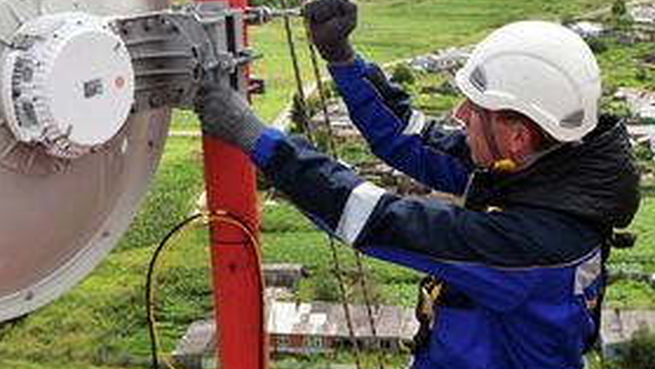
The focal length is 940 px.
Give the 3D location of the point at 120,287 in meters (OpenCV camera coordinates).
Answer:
(-7.07, 3.49, 32.65)

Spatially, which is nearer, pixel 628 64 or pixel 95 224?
pixel 95 224

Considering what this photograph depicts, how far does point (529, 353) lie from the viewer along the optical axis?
3.41 meters

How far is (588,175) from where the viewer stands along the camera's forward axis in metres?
3.28

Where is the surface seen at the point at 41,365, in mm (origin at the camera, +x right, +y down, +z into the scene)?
(-8283, 5175, 27790)

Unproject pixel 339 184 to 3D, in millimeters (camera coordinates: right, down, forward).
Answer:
(39, -3, 3098)

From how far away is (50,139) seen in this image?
3.02 meters

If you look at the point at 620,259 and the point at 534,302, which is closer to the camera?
the point at 534,302

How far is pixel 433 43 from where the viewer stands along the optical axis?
70.8 m

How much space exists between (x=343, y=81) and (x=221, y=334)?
1.16 meters

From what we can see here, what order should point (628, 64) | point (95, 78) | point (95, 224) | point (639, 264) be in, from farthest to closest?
1. point (628, 64)
2. point (639, 264)
3. point (95, 224)
4. point (95, 78)

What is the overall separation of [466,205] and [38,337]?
27.7 m

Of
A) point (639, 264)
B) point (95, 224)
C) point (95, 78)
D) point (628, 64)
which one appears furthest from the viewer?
point (628, 64)

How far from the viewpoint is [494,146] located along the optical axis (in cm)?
344

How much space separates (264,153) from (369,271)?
30.2m

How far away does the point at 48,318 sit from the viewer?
30763 millimetres

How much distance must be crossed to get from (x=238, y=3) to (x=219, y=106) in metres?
0.42

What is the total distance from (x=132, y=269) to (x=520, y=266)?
32.5m

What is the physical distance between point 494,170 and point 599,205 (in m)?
0.42

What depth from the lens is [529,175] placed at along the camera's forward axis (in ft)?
11.0

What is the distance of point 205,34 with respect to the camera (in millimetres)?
3341

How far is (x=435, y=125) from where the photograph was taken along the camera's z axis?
169 inches
